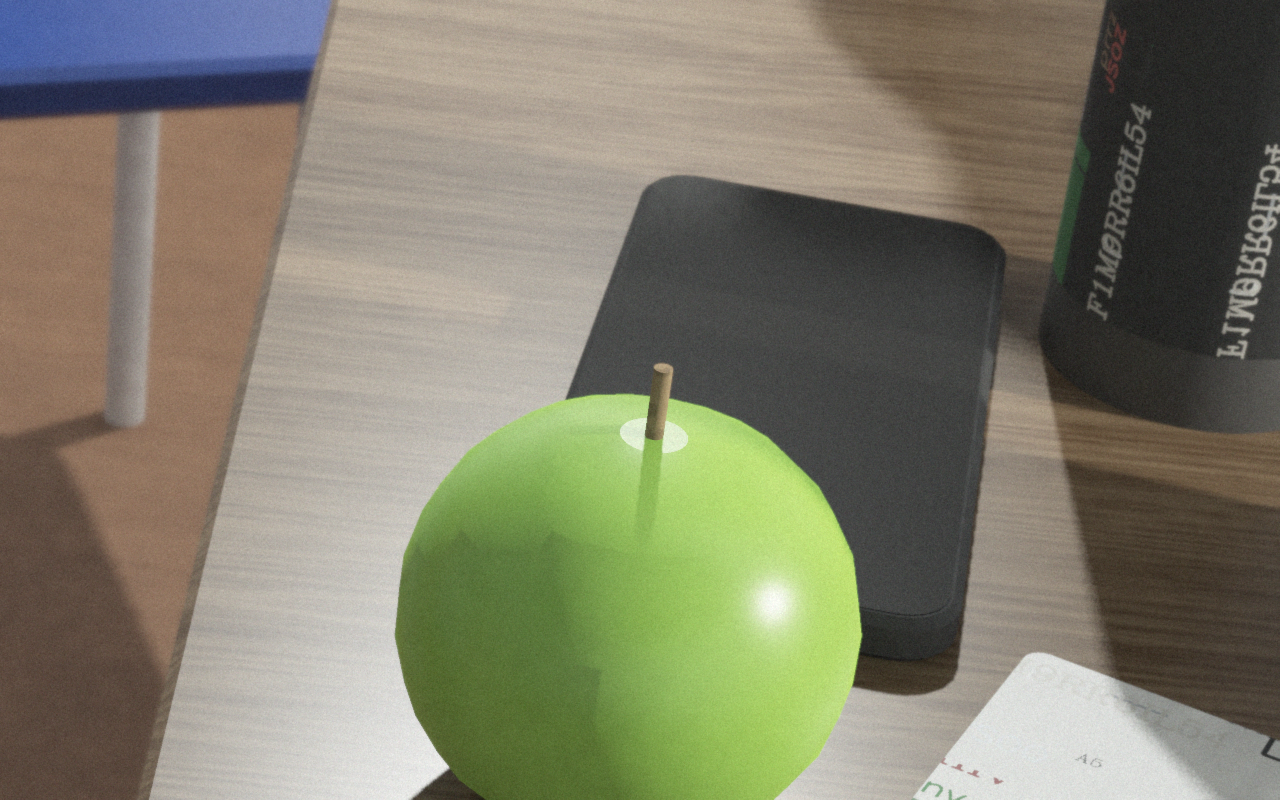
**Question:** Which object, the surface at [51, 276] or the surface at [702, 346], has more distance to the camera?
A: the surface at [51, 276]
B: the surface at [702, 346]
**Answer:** A

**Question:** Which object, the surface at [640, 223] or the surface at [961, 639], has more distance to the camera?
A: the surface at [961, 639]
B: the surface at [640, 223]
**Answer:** B

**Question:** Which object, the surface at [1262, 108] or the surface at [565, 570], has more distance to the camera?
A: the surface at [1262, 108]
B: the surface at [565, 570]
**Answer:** A

